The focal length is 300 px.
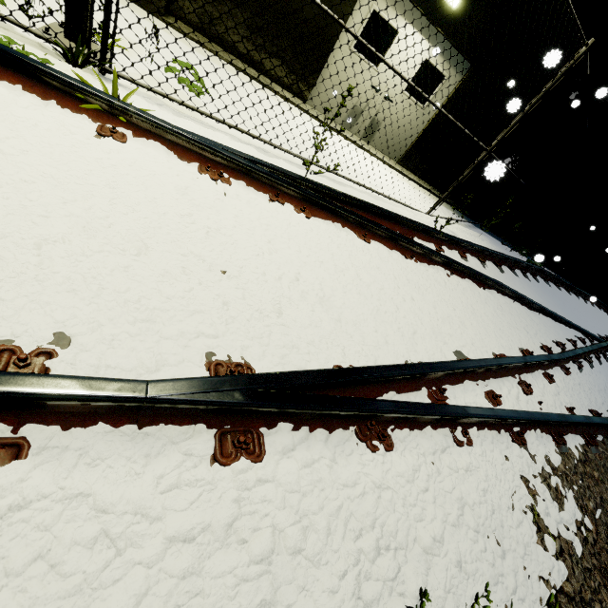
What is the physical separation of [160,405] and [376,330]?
164 cm

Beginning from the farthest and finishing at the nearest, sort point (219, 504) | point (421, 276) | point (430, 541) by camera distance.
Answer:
point (421, 276) > point (430, 541) > point (219, 504)

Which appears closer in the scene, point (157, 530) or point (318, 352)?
point (157, 530)

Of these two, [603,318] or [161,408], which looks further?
[603,318]

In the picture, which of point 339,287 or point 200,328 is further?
point 339,287

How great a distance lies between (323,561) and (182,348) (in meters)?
1.01

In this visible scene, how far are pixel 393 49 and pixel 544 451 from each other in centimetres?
780

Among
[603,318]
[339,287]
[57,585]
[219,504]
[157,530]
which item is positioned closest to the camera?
[57,585]

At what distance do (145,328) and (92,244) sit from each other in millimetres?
512

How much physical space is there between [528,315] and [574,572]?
12.1ft

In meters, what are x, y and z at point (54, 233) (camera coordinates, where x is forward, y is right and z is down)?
(1.40, -1.14, -0.32)

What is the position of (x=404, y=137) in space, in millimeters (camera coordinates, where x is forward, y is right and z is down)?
(7953, 2622, -4362)

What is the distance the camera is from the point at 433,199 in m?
8.23

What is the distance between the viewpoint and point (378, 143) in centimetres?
799

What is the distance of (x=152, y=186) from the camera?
2006 mm

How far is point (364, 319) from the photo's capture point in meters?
2.28

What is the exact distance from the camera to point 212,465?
112 centimetres

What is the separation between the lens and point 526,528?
185 cm

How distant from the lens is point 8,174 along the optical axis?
148 cm

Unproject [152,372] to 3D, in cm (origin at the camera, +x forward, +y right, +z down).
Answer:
(120, -60, 27)

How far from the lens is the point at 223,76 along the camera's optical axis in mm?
5156

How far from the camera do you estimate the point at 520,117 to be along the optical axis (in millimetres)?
4852

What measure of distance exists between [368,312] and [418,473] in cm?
114
